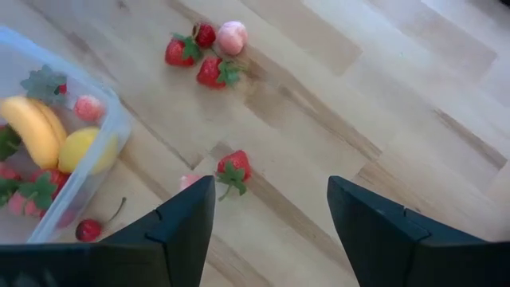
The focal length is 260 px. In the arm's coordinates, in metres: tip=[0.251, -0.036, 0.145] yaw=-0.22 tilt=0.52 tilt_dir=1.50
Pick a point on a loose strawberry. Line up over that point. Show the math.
Loose strawberry: pixel (233, 167)
Going straight down, the gripper lands at: (277, 186)
Gap right in the picture ≈ -0.040 m
Gap up in the picture ≈ 0.018 m
Picture right, in the arm's axes = (cos(yaw), sin(yaw)) = (cos(-0.22), sin(-0.22)) = (0.976, -0.218)
Picture up, in the arm's axes = (-sin(yaw), cos(yaw)) = (0.218, 0.976)
Move = gap right * picture right + gap up * picture up = -0.040 * (0.976, -0.218) + 0.018 * (0.218, 0.976) = (-0.035, 0.026) m
New position = tip + move = (0.251, -0.036) + (-0.035, 0.026) = (0.216, -0.010) m
Distance to move = sqrt((-0.035)^2 + 0.026^2) = 0.044 m
Lined up already (within 0.02 m)? 0.044 >= 0.02, so no
